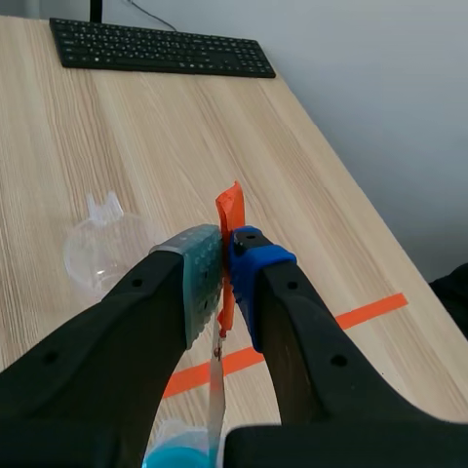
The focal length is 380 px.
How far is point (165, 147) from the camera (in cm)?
57.7
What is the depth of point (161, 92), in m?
0.650
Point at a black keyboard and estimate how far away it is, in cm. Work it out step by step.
Pixel: (161, 47)
Opposite edges: (56, 42), (268, 61)
Span in the image = √((268 - 56)² + (61 - 42)²) = 213 px
True span ≈ 40.5 cm
Depth = focal length · true span / span in the image = 380 · 40.5 / 213 = 72.3 cm
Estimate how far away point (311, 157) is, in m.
0.691
